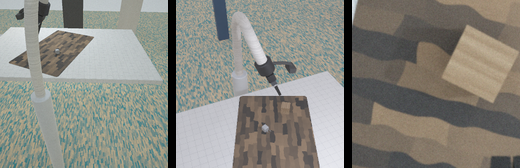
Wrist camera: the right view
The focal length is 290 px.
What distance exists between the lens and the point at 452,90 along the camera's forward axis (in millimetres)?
252

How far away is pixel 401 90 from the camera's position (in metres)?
0.26

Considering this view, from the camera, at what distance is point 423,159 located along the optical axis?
262 millimetres

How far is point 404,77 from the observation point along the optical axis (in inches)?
10.03

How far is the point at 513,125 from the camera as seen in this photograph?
9.81 inches

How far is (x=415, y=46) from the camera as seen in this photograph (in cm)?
25.1

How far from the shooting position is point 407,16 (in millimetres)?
249

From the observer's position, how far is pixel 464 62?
206 millimetres
